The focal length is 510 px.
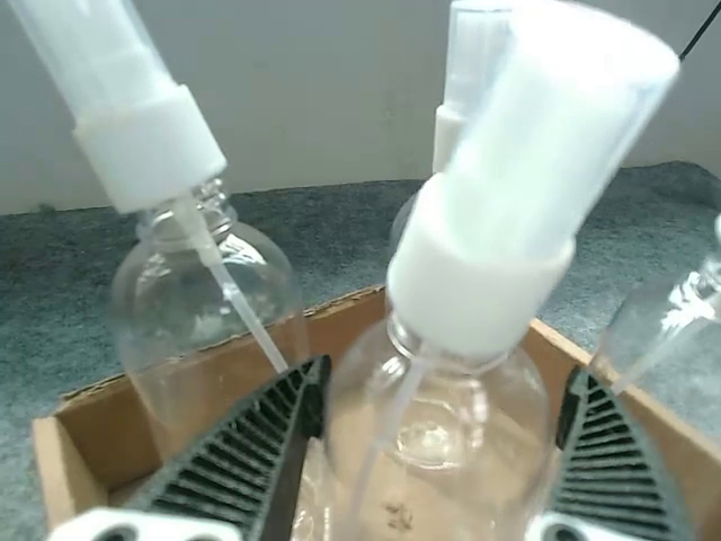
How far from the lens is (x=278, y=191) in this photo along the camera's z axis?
35.5 cm

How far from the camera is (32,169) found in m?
0.304

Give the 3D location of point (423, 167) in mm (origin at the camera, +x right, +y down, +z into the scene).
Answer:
(37, -79, 383)

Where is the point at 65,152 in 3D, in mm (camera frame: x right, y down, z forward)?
(-185, -71, 305)

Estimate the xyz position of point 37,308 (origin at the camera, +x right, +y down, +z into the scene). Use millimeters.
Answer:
(-158, 17, 240)

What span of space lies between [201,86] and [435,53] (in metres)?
0.152

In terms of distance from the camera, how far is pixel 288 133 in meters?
0.339

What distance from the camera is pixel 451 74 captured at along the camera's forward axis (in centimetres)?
12.1

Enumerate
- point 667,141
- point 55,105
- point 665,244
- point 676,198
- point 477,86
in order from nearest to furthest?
point 477,86 → point 55,105 → point 665,244 → point 676,198 → point 667,141

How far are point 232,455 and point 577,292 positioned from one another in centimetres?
23.2

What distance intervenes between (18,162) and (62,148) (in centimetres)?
2.6

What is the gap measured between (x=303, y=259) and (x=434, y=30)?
17.5 centimetres

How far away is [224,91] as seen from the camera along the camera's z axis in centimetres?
31.3

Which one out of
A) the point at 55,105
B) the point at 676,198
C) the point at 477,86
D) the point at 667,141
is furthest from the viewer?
the point at 667,141

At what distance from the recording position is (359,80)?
0.334 metres

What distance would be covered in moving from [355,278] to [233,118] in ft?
0.449

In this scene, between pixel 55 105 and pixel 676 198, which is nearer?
pixel 55 105

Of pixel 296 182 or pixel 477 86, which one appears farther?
pixel 296 182

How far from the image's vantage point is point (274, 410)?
101 mm

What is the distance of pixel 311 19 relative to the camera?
306mm

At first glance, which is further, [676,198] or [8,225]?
[676,198]

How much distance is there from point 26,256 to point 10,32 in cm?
11.9

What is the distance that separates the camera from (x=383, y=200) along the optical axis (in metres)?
0.353
